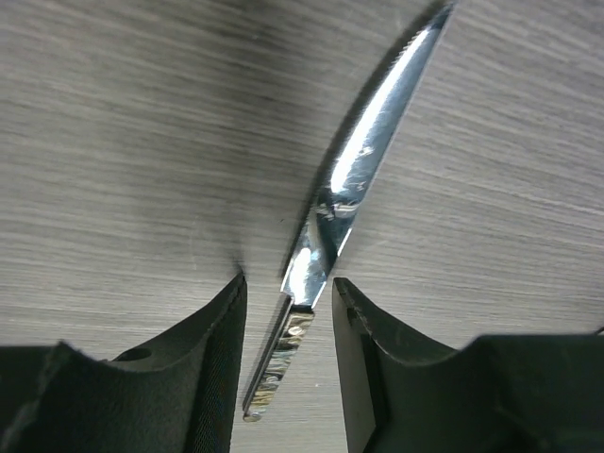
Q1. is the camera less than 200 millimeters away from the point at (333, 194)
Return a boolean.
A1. true

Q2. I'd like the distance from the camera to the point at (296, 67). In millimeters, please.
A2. 95 millimeters

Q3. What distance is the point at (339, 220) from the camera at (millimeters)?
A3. 130 millimeters

